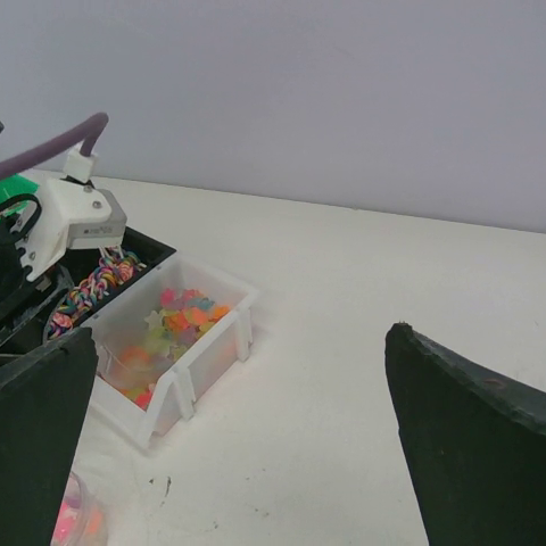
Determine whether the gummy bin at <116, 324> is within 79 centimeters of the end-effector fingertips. yes
